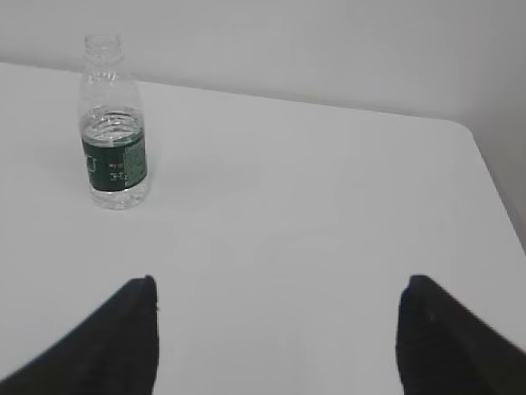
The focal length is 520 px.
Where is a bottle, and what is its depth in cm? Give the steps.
Location: (109, 108)
Edges: (104, 35), (118, 208)
Apparent span = √((118 - 104)² + (208 - 35)²) = 174 px
Physical span ≈ 17.4 cm
Depth = focal length × physical span / apparent span = 520 × 17.4 / 174 = 52.0 cm
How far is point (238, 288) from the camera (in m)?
0.470
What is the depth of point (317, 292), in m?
0.475
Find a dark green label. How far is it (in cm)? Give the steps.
Location: (116, 168)
Edges: (87, 166), (146, 161)
Apparent span = √((146 - 87)² + (166 - 161)²) = 59 px
Physical span ≈ 5.6 cm
Depth = focal length × physical span / apparent span = 520 × 5.6 / 59 = 49.4 cm
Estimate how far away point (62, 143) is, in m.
0.607
